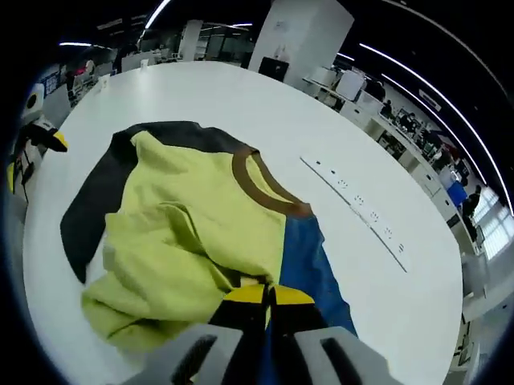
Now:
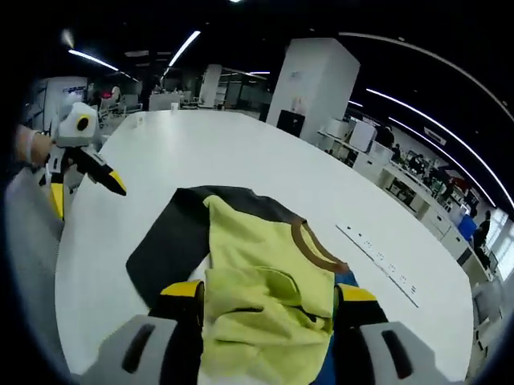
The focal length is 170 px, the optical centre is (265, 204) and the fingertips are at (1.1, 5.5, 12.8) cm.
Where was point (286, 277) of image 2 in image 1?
[181, 213]
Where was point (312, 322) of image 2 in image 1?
[232, 285]
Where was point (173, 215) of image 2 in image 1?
[109, 164]
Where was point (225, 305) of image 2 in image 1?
[109, 255]
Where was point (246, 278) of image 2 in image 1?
[147, 220]
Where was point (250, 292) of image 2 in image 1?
[145, 238]
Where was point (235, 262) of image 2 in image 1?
[145, 203]
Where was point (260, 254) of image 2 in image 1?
[177, 191]
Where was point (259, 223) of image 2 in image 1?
[193, 156]
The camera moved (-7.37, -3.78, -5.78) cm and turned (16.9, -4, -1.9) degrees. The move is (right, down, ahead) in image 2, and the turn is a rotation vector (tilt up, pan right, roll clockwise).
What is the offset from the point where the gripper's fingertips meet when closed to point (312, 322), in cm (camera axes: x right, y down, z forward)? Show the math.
Match in image 1: (232, 285)
Lens distortion: too large to triangulate
Depth by eye: about 14.7 cm
Right of the camera: about 5.1 cm
Down from the camera: about 12.7 cm
From the fingertips = (right, down, depth) - fingertips = (5.1, 12.7, 14.7) - (1.1, 5.5, 12.8) = (4.0, 7.2, 1.9) cm
Would closing now pinch that exact spot? no
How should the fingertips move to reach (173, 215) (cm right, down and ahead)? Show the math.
Match in image 1: (109, 164)
Lens distortion: too large to triangulate
Depth by eye: about 25.3 cm
Right of the camera: about -15.2 cm
Down from the camera: about 1.8 cm
From the fingertips = (right, down, depth) - fingertips = (-15.2, 1.8, 25.3) - (1.1, 5.5, 12.8) = (-16.3, -3.7, 12.5) cm
Would closing now pinch that exact spot? no
